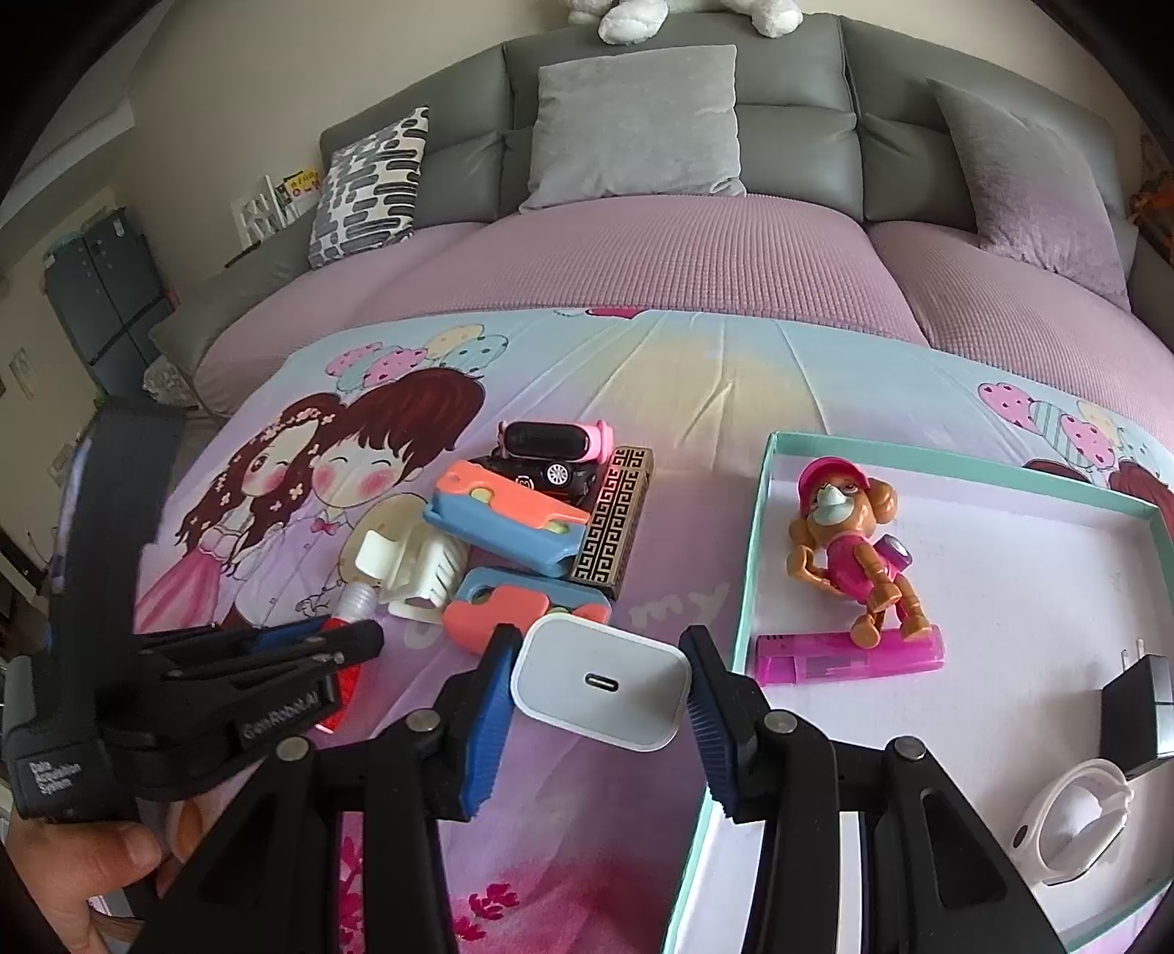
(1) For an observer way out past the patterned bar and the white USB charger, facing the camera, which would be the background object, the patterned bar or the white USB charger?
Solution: the white USB charger
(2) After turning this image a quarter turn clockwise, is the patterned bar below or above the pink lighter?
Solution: above
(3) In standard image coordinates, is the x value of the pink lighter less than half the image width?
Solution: no
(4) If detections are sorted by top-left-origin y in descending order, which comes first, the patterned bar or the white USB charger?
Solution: the white USB charger
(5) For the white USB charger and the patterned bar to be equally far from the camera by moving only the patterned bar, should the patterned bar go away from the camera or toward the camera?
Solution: toward the camera
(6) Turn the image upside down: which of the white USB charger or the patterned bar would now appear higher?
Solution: the white USB charger
